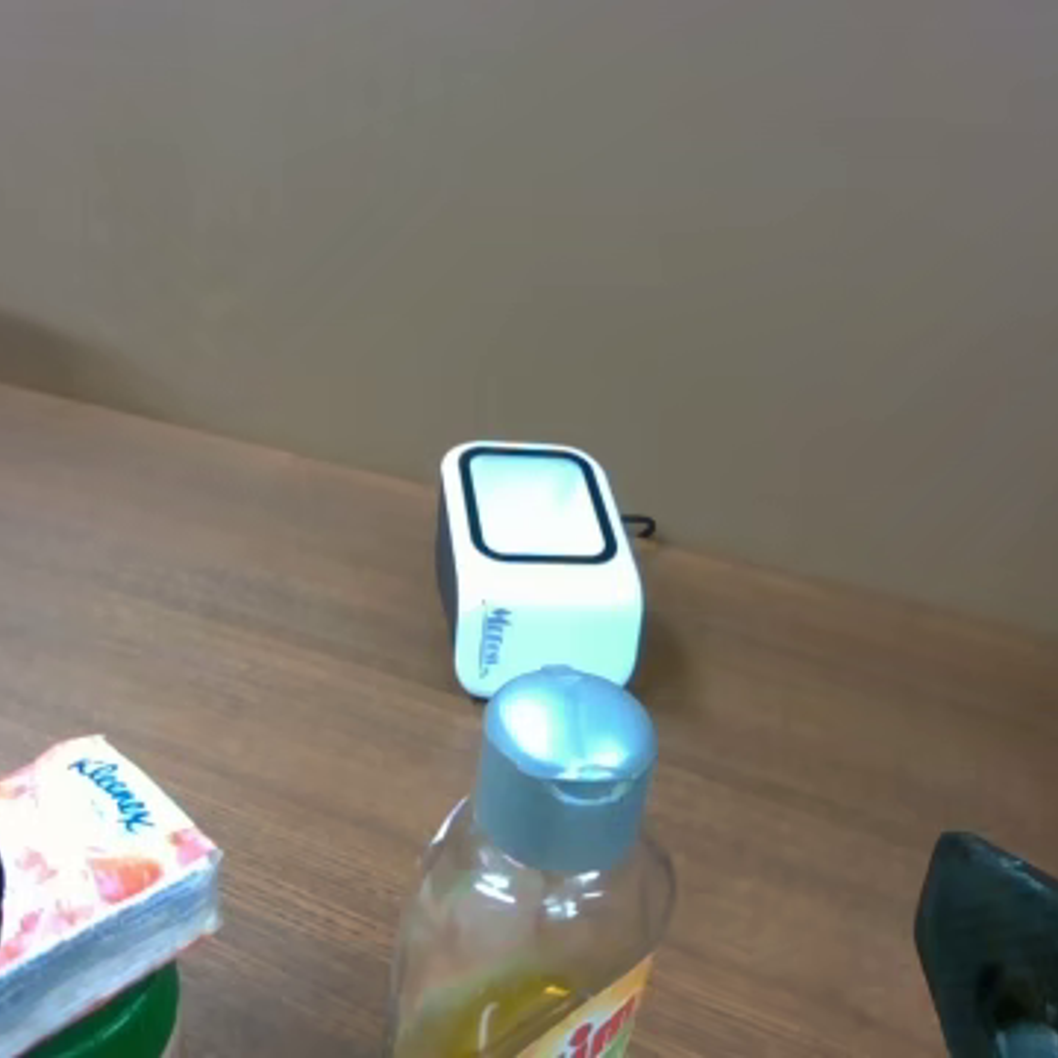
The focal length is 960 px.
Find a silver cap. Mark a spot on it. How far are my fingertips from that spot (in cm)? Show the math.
Where the fingertips would meet: at (458, 877), depth ≈ 9.5 cm
Silver cap: at (571, 747), depth ≈ 16.6 cm
Ahead = object depth - fingertip depth = 16.6 - 9.5 = 7.1 cm
Right of the fingertips ≈ 2.0 cm
Down from the fingertips ≈ 0.4 cm
Straight-line distance = √(ahead² + right² + down²) = √(7.1² + 2.0² + 0.4²) = 7.4 cm
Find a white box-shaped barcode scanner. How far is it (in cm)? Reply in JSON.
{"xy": [539, 577], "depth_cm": 44.5}
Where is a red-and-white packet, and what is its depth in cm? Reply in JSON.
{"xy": [107, 856], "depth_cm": 19.8}
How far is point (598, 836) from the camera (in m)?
0.167
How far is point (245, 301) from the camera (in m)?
0.690
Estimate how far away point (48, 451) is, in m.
0.675
